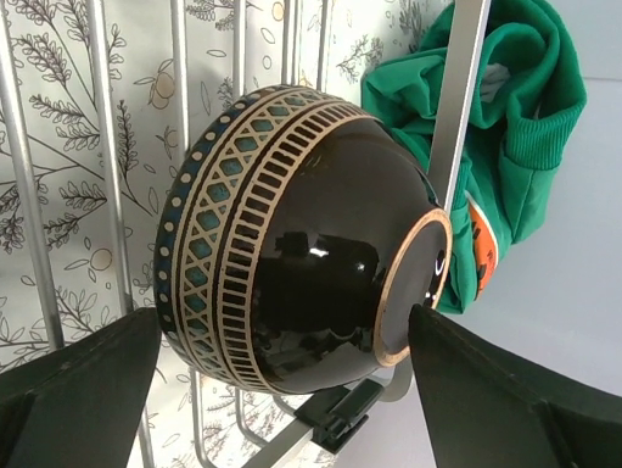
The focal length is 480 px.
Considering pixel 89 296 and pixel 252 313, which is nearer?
pixel 252 313

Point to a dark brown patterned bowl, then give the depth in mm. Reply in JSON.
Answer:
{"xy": [298, 243], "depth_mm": 116}

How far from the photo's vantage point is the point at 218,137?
0.125 m

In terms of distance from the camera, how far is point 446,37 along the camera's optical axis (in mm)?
318

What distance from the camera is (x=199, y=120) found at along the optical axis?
0.646ft

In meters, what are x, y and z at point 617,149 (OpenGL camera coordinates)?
(0.281, 0.077, -0.453)

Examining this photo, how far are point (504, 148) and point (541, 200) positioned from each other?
44 millimetres

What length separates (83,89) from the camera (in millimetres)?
152

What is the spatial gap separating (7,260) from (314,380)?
10.3 cm

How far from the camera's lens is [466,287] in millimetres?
297

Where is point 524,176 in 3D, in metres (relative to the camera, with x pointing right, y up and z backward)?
(0.129, 0.035, -0.297)

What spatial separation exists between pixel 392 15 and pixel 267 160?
0.758 feet

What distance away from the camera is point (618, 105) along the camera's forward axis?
1.514 feet

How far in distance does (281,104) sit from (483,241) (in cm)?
21.7

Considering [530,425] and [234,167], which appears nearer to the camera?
[530,425]

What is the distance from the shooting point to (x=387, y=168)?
0.436 ft

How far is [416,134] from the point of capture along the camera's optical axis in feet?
1.008

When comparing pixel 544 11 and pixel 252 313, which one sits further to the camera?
pixel 544 11
